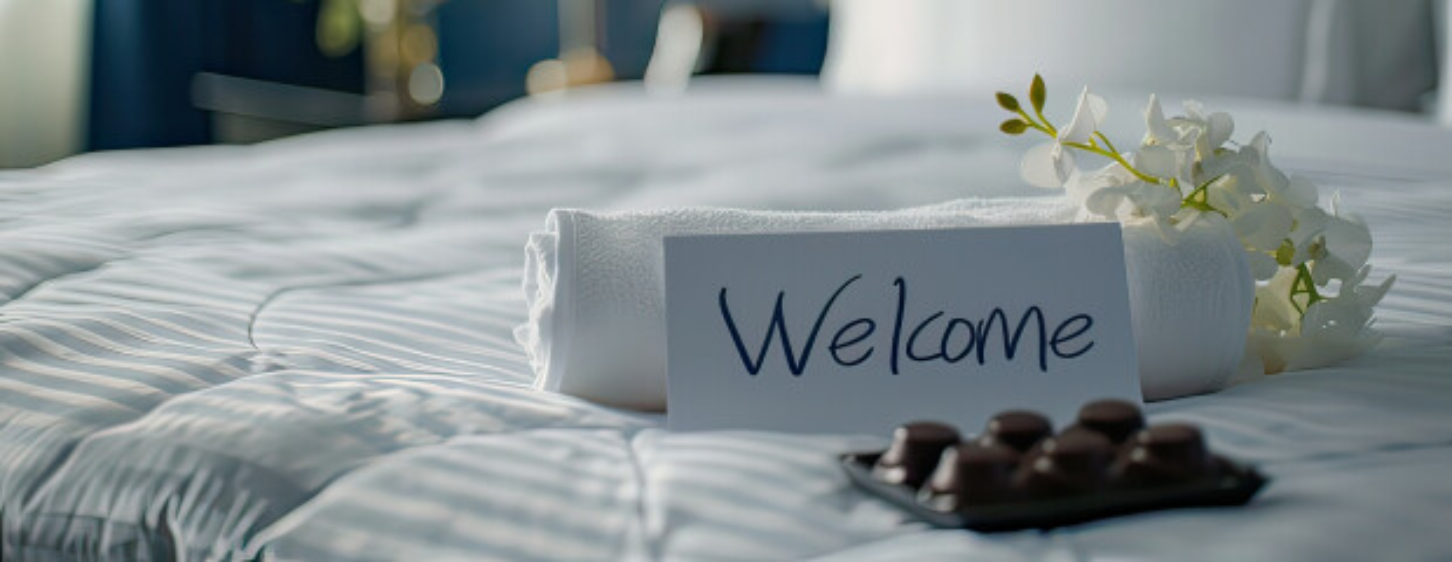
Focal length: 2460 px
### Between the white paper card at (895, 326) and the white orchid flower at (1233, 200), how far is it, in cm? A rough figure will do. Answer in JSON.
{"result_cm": 15}

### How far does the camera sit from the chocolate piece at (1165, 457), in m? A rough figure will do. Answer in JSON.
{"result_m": 0.76}

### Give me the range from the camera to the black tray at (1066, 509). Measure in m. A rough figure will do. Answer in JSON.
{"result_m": 0.75}

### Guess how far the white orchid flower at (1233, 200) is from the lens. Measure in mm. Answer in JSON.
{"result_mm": 936}

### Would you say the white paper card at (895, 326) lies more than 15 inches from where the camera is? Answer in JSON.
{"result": true}

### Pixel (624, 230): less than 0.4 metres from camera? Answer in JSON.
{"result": false}

